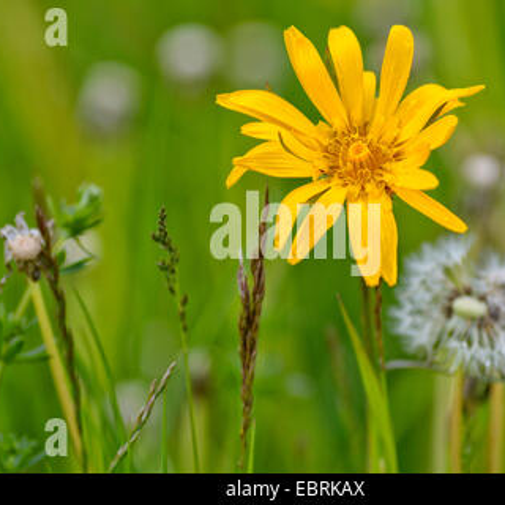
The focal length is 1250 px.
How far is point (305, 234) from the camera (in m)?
0.230
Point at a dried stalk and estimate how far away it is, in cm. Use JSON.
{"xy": [251, 333], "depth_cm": 23.4}
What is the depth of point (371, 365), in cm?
25.5
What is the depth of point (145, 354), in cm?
35.8
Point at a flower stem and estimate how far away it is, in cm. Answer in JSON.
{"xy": [57, 368], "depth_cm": 26.2}
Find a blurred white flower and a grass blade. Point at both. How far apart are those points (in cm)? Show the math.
Blurred white flower: pixel (471, 310), depth: about 27.1 cm
Grass blade: pixel (373, 395), depth: about 25.6 cm
Gap in the image plane: about 2.8 cm
Depth gap = 27.1 - 25.6 = 1.5 cm
Distance = sqrt(gap in the image plane^2 + depth gap^2) = sqrt(2.8^2 + 1.5^2) = 3.2 cm
